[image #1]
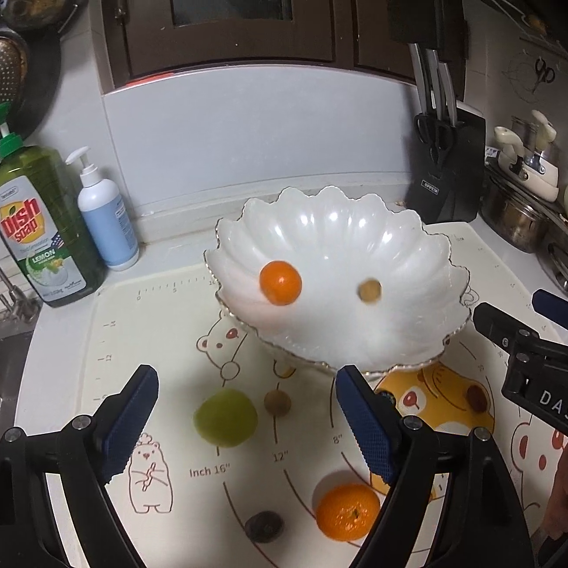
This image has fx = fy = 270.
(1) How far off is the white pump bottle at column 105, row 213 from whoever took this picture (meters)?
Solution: Roughly 0.298 m from the viewpoint.
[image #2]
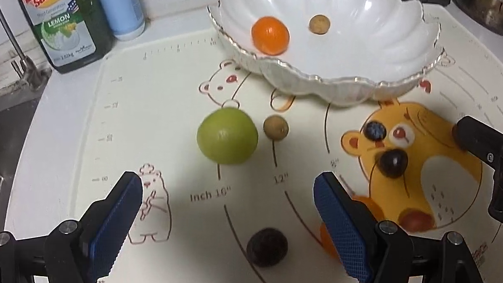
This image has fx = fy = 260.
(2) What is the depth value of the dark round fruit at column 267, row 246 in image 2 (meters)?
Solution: Its depth is about 0.148 m.
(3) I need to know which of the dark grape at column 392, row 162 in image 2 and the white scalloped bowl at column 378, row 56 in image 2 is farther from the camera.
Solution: The white scalloped bowl is further away.
